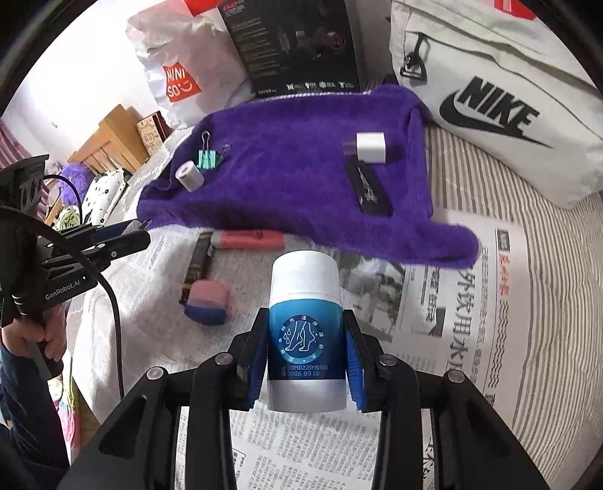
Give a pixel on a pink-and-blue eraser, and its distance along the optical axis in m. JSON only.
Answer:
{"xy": [209, 301], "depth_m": 0.175}

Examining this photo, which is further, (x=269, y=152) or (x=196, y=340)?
(x=269, y=152)

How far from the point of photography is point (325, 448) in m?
0.117

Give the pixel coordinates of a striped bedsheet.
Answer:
(546, 264)

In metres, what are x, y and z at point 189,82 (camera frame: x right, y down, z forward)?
(-0.209, -0.310, 0.284)

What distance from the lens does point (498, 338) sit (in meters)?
0.120

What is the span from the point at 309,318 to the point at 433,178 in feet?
0.654

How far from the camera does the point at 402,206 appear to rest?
0.172 m

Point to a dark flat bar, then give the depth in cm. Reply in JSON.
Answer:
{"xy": [198, 267], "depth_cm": 20.6}

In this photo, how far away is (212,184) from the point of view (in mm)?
270

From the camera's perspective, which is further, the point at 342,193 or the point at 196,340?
the point at 342,193

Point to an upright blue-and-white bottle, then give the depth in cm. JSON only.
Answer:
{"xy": [306, 339], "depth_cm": 8.9}

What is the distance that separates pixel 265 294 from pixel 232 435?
122 mm

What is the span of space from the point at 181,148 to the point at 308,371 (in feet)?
1.160

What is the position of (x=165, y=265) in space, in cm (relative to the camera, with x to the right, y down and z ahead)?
(-16.3, 1.1, 23.2)

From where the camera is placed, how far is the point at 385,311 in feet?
0.517

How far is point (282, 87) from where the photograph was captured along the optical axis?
348 mm

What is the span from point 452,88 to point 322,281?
0.853 ft

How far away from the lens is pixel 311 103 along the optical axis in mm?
270

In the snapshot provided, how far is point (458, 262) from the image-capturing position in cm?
15.0
